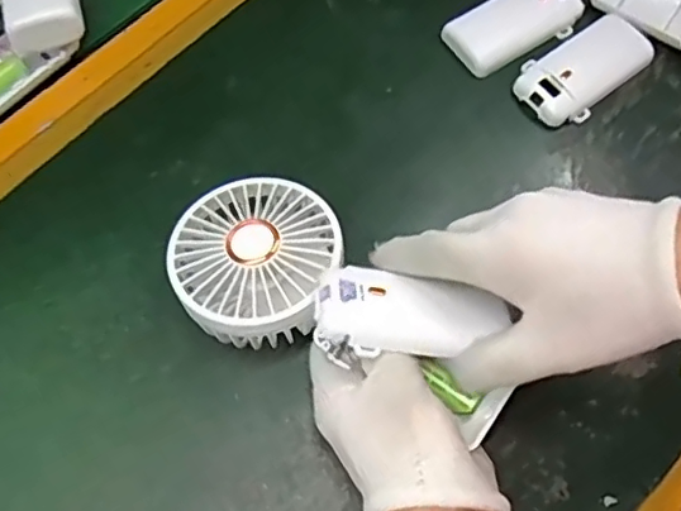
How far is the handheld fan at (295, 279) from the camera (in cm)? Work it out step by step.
Edge pixels: (193, 202), (455, 355)
Physical size ≈ 14.9 cm
Size in pixels = √((455 − 193)² + (355 − 202)²) = 303 px
Focal length ≈ 710 px
Distance from the camera = focal length × physical size ÷ size in pixels = 710 × 14.9 ÷ 303 = 34.9 cm
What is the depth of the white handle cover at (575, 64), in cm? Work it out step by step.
Edge pixels: (534, 111), (633, 25)
Physical size ≈ 8.5 cm
Size in pixels = √((633 − 534)² + (111 − 25)²) = 131 px
Distance from the camera = focal length × physical size ÷ size in pixels = 710 × 8.5 ÷ 131 = 46.1 cm
